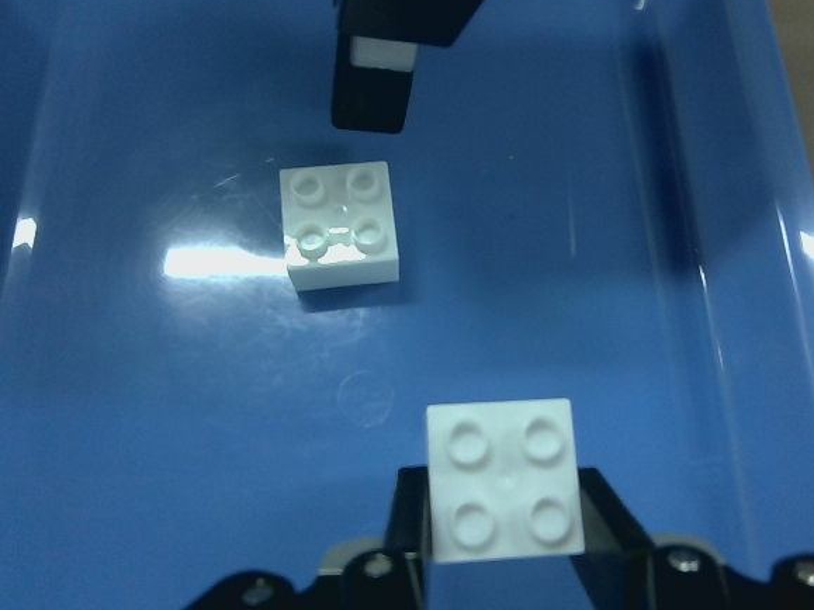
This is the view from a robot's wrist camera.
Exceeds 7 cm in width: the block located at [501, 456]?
nope
